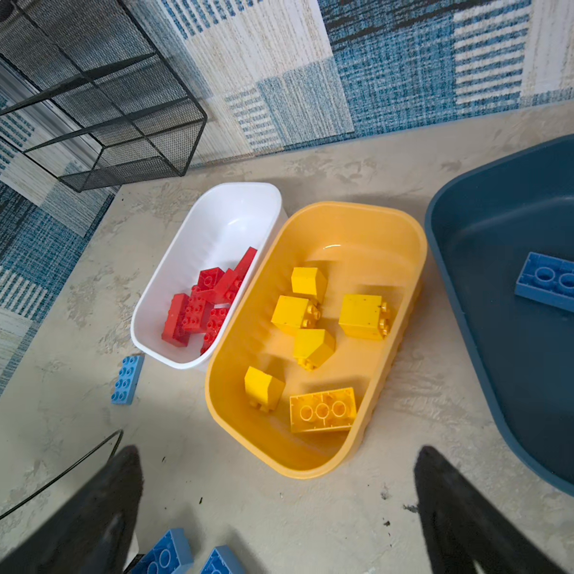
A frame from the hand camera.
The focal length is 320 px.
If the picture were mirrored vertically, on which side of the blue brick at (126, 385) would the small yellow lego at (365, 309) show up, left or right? Right
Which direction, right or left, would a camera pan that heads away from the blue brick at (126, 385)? Right
